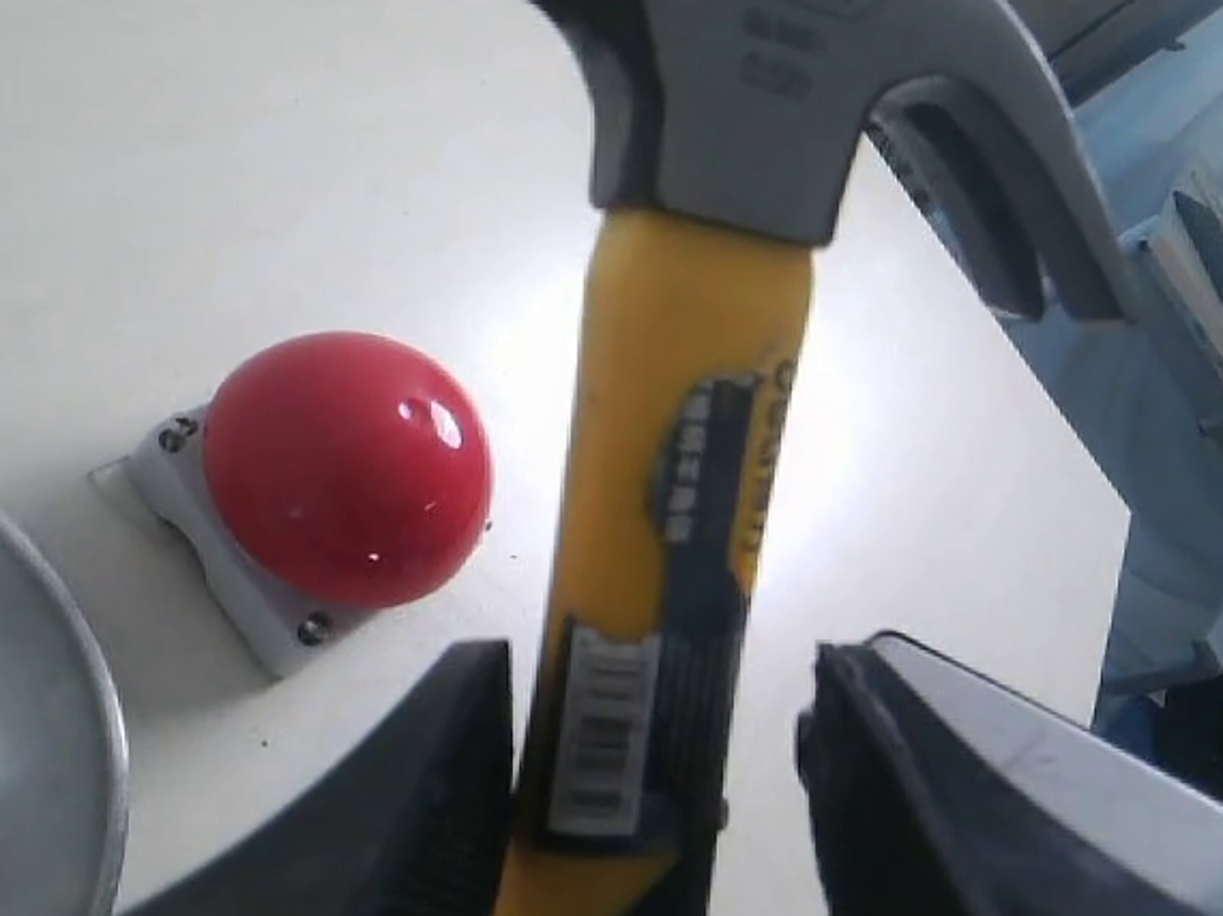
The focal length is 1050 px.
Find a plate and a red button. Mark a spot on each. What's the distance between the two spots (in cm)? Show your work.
Plate: pixel (33, 766), depth ~ 25.7 cm
Red button: pixel (346, 470), depth ~ 29.2 cm
Difference across the image ~ 9.5 cm
Depth difference = 29.2 - 25.7 = 3.5 cm
Straight-line distance = sqrt(difference across the image**2 + depth difference**2) = sqrt(9.5**2 + 3.5**2) = 10.1 cm
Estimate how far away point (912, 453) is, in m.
0.667
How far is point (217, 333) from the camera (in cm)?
36.3
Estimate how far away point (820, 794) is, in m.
0.114
